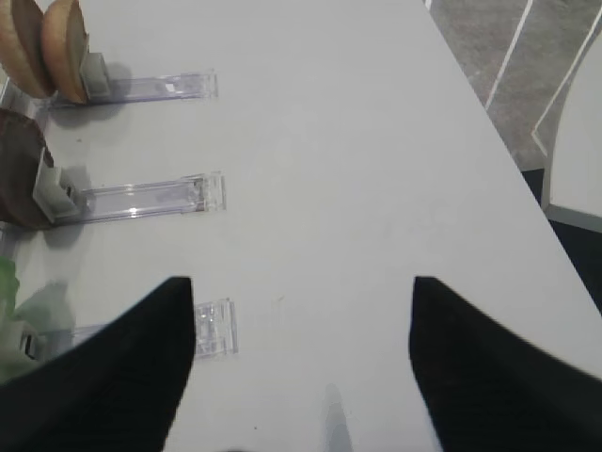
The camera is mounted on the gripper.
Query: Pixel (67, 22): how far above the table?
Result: 9.0 cm
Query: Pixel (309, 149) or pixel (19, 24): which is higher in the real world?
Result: pixel (19, 24)
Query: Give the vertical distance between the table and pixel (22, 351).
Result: 3.1 cm
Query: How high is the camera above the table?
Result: 31.6 cm
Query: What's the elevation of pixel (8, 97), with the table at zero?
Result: 2.1 cm
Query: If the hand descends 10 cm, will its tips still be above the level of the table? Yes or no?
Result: yes
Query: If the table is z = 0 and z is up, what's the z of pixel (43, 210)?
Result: 2.9 cm
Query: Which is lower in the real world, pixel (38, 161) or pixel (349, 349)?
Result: pixel (349, 349)
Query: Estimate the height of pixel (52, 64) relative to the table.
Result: 6.4 cm
